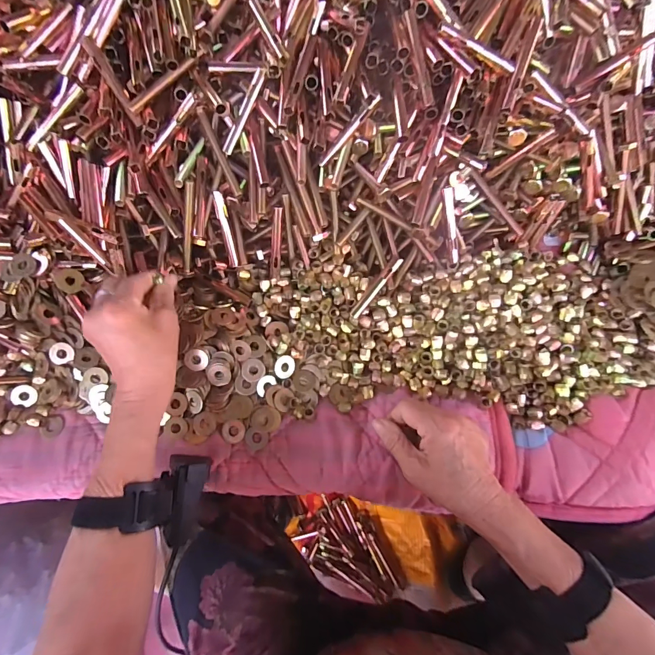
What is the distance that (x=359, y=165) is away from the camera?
0.410 metres

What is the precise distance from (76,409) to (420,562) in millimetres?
702

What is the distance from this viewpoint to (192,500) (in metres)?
0.339

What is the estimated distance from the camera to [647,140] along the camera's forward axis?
18.56 inches

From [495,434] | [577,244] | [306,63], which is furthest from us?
[577,244]

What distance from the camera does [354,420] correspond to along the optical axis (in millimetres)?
416

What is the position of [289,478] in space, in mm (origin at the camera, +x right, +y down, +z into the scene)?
(-42, 156, 391)

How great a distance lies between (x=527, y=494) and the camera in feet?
1.346

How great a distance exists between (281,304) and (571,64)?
0.390 m

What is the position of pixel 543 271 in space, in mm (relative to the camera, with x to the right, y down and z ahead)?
(240, -64, 447)

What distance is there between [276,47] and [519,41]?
234 mm

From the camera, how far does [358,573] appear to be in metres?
0.772

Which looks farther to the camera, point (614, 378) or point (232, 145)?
point (614, 378)

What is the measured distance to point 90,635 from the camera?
0.244 metres

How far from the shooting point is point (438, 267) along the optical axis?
44.6cm

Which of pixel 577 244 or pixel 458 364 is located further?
pixel 577 244

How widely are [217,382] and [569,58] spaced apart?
0.496 metres

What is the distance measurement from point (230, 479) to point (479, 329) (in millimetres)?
305

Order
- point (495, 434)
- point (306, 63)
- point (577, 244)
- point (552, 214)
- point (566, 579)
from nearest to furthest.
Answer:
point (566, 579) → point (306, 63) → point (495, 434) → point (552, 214) → point (577, 244)

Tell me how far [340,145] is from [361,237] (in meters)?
0.109

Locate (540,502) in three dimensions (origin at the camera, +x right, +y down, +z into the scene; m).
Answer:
(0.214, 0.178, 0.409)

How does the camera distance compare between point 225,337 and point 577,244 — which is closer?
point 225,337

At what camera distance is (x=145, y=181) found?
36.2 centimetres
